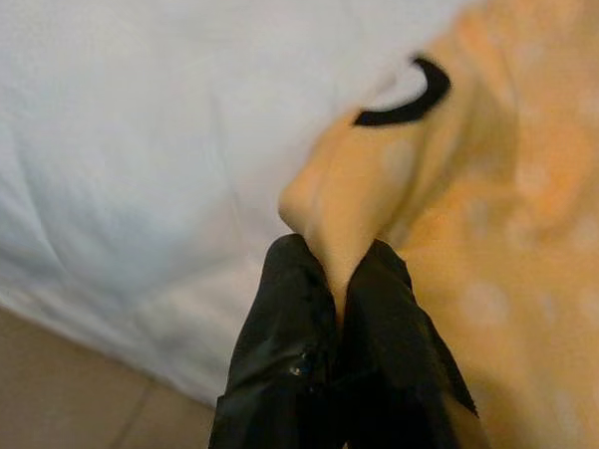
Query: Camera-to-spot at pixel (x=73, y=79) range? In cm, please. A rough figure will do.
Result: Looks like 22 cm.
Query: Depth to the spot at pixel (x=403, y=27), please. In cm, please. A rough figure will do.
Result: I'd say 21 cm.
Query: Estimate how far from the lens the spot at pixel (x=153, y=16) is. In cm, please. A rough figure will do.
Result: 23 cm.
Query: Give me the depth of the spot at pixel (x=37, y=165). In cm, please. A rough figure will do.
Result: Maybe 20 cm.
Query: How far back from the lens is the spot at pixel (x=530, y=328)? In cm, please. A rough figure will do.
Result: Maybe 11 cm.
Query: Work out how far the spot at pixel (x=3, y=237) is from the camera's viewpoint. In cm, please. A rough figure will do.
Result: Close to 21 cm.
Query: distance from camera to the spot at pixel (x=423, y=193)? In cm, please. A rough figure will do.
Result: I'd estimate 10 cm.
